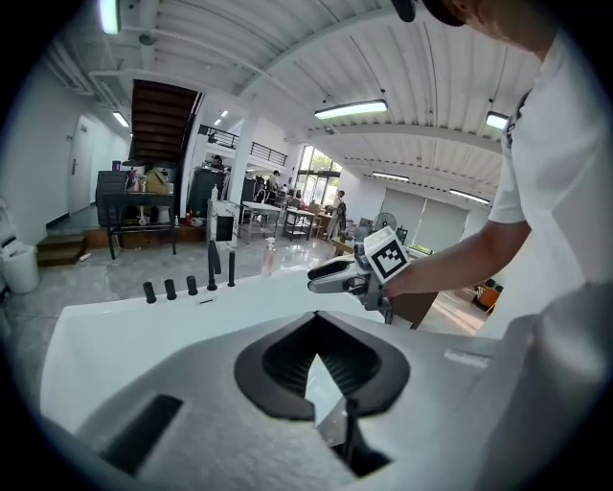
(1) I need the actual distance from the surface at (294, 131) to the surface at (398, 171), not the on-screen one.
A: 3.38 m B: 1.61 m C: 7.09 m D: 14.90 m
Solution: A
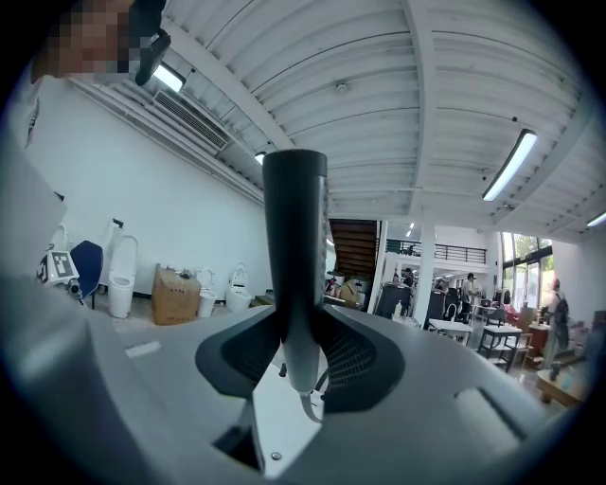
(2) I need the actual distance from the surface at (403, 319) to the surface at (190, 214), not the on-screen one.
A: 1.66 m B: 4.05 m C: 2.59 m
Solution: B
